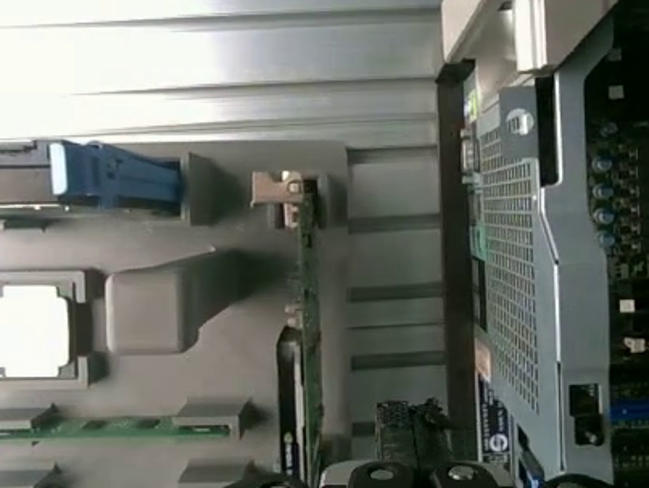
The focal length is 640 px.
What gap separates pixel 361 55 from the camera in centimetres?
36.3

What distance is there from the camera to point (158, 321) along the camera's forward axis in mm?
227

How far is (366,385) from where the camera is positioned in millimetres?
372

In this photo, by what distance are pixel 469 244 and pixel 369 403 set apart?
0.111 metres

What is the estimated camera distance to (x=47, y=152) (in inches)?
8.52

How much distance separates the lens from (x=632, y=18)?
1.009 ft

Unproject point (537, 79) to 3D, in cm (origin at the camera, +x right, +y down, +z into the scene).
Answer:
(7.2, -5.6, 20.8)

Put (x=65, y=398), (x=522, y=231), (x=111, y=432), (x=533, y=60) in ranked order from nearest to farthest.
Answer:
(x=533, y=60), (x=522, y=231), (x=111, y=432), (x=65, y=398)

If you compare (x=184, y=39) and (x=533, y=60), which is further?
(x=184, y=39)

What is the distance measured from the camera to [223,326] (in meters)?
0.370

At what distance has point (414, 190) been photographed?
365 millimetres

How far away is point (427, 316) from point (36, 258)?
22.5cm

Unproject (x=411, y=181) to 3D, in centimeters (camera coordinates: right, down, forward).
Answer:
(5.1, -3.7, 36.4)

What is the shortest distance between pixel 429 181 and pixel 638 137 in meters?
0.119

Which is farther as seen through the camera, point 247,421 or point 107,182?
point 247,421

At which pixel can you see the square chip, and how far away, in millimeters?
[29, 330], 358 millimeters

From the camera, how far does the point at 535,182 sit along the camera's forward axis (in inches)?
8.36

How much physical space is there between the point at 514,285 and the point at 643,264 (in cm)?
13.1
